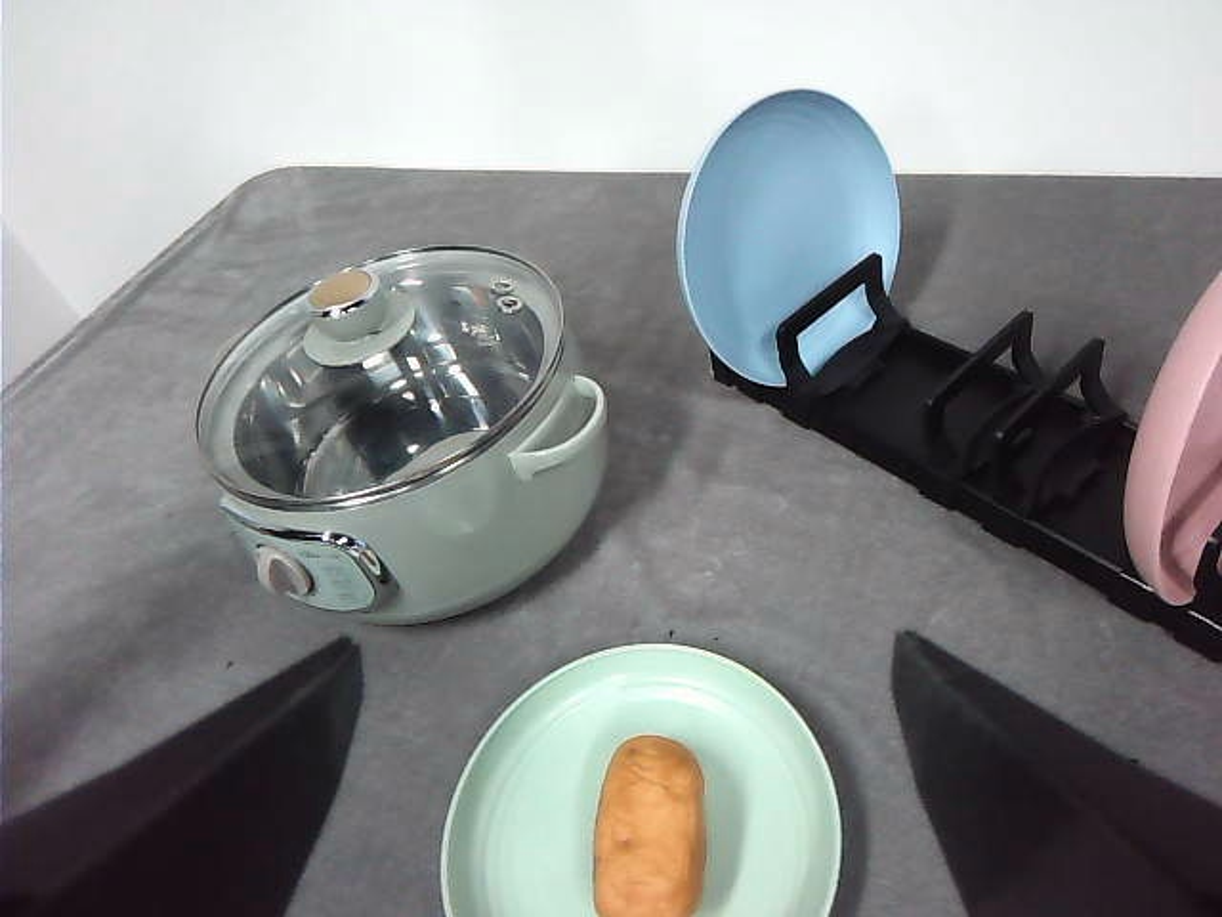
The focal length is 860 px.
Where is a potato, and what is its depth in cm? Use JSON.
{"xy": [652, 807], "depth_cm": 41.1}
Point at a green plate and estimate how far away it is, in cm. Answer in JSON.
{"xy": [524, 807], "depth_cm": 46.4}
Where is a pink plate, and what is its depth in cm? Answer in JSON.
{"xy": [1180, 440], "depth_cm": 36.4}
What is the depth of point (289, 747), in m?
0.101
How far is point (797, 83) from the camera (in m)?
0.805
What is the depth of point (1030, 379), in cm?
57.4
